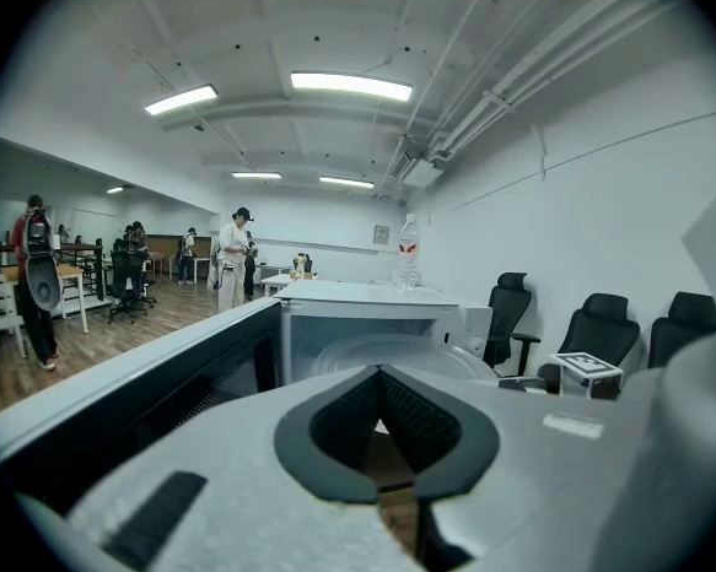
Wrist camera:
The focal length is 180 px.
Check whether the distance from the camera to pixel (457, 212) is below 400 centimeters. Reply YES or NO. YES.
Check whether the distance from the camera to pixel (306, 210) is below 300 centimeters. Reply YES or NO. NO.
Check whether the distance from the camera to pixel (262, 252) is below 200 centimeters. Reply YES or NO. NO.
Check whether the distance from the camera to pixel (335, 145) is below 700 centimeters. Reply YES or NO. YES.
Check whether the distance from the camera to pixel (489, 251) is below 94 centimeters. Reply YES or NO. NO.
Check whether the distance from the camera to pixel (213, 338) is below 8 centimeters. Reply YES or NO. NO.
